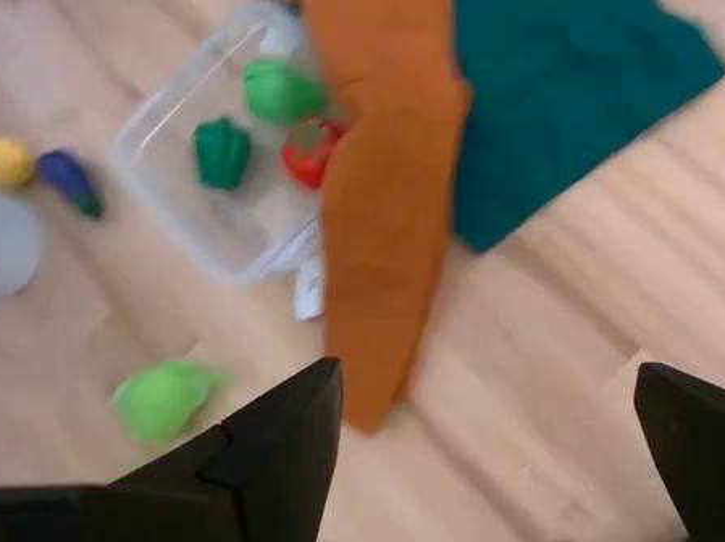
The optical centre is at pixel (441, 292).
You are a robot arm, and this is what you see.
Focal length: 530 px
[request] Estimate the offset from the camera to the light green toy vegetable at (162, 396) in centimeters, expressed along x right, y down, z forward.
[reply] (-19.4, 7.2, 37.1)
